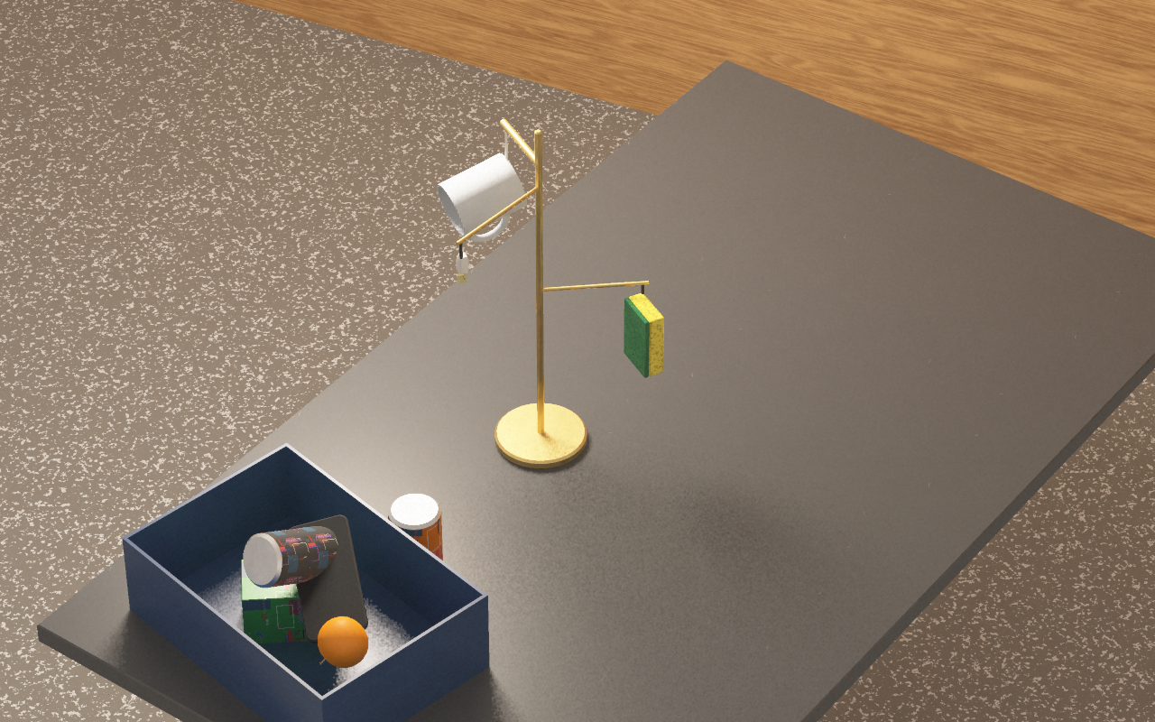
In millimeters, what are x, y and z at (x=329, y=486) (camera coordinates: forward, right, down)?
(4563, -309, 157)

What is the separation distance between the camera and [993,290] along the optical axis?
503.4 cm

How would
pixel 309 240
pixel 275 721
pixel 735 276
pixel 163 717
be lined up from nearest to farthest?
pixel 275 721 → pixel 735 276 → pixel 163 717 → pixel 309 240

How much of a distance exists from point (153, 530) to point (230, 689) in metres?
0.225

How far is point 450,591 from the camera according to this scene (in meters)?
4.449

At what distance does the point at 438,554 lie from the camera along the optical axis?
453.3 cm

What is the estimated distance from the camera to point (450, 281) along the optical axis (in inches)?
252.83

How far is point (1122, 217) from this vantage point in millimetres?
6479

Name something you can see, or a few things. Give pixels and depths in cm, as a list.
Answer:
- plug (462, 268): 441.8 cm
- sponge (643, 335): 460.0 cm

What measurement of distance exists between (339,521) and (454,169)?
228.8 cm

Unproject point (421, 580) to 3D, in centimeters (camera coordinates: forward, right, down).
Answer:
(449.2, -19.1, 27.0)

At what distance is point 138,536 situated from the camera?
14.710 ft

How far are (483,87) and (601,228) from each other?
5.821 ft

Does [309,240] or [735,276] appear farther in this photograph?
[309,240]

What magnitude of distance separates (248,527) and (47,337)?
1.764 m

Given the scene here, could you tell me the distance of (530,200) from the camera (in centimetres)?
660.0

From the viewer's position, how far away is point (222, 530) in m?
4.593

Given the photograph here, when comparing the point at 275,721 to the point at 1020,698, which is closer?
the point at 275,721
